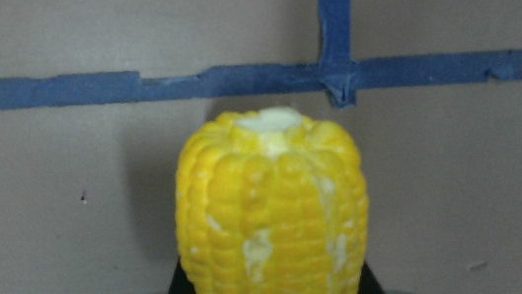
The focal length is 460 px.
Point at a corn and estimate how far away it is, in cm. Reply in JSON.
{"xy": [271, 198], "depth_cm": 10.0}
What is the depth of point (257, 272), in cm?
10.3
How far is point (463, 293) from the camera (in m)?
0.173
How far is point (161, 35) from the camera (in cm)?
14.6
